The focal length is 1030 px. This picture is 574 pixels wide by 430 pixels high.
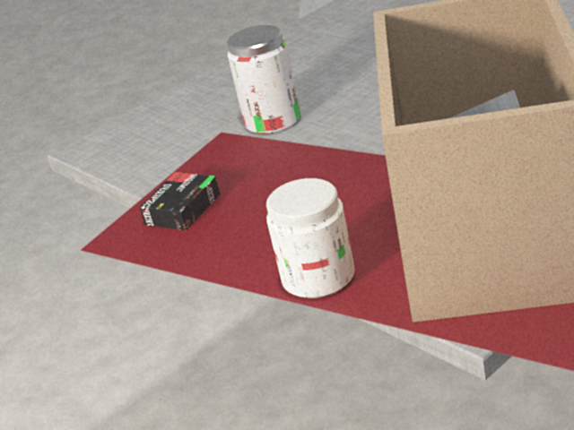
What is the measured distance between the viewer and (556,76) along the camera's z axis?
1.113 m

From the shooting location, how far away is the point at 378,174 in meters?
1.309

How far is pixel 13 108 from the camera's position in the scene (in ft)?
12.156

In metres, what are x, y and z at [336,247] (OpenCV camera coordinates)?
(0.053, 0.035, 1.086)

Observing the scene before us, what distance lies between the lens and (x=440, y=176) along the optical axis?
955 mm

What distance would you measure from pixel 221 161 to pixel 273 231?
0.356 metres

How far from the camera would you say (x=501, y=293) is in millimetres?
1025

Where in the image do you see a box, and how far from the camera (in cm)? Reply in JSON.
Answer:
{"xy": [179, 201], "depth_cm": 129.1}

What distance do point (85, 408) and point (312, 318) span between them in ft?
1.776

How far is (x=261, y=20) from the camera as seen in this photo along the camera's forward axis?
13.024ft

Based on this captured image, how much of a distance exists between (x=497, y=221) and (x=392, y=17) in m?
0.315

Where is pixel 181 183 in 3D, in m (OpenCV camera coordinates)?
(-0.137, -0.041, 1.329)

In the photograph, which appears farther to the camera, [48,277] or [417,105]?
[48,277]

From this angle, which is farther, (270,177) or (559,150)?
(270,177)

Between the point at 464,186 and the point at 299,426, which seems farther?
the point at 299,426

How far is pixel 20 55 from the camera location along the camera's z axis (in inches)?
163.34

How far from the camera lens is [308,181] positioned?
111.0 cm

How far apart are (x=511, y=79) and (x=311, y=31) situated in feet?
1.989
